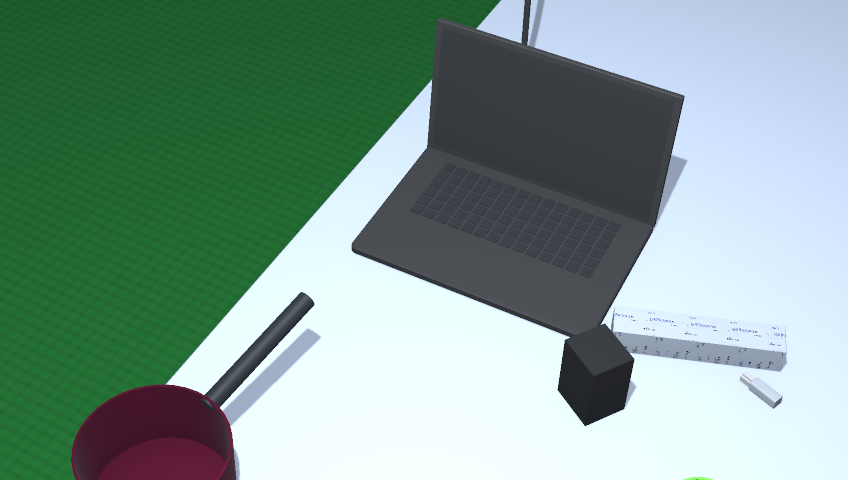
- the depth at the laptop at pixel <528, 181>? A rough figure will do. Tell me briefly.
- I'd say 1.8 m.
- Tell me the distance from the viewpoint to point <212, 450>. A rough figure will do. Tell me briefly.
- Maybe 1.5 m.
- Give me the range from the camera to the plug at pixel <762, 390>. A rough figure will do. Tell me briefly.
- 1.6 m, roughly.
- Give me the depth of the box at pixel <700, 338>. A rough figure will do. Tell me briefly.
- About 1.6 m from the camera.
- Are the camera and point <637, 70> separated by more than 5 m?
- no
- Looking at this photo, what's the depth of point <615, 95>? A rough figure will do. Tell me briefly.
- Estimated at 1.7 m.
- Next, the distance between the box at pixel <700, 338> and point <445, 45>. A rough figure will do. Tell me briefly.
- 0.5 m
